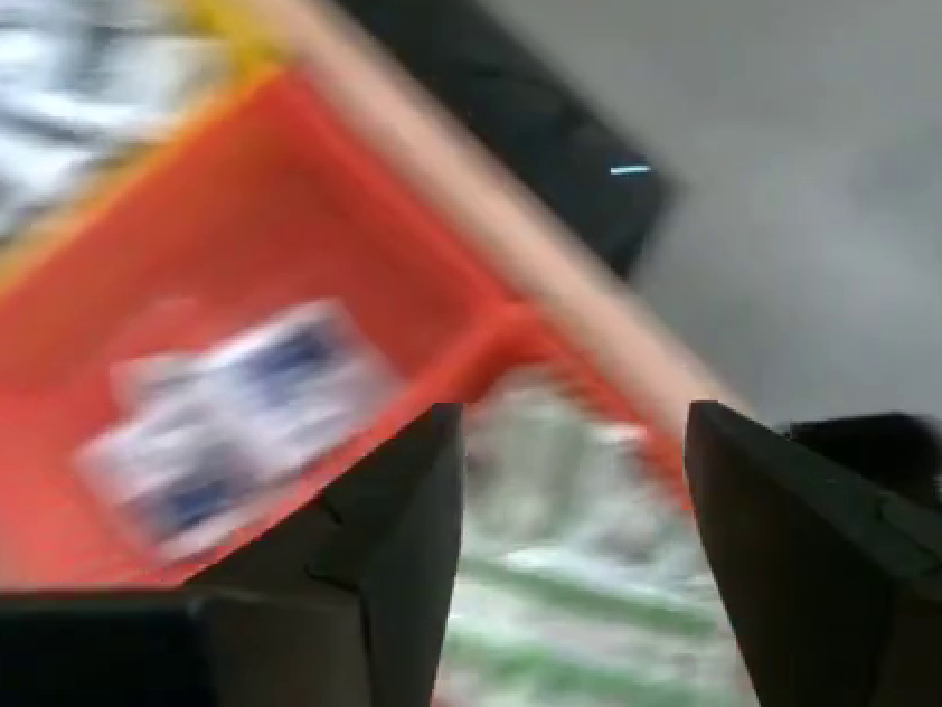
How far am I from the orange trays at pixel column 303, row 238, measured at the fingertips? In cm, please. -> 18.1 centimeters
